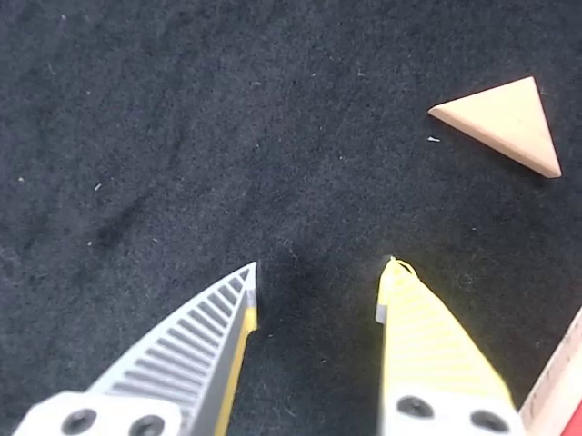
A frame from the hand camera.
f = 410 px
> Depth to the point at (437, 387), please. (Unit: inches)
3.4 inches
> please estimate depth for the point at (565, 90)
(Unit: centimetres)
14.4 centimetres
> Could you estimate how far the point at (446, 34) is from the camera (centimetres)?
14.3 centimetres
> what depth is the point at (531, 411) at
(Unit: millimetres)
141 millimetres
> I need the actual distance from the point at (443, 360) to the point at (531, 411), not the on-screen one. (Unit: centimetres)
7.5 centimetres
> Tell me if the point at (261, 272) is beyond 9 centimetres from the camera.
Yes
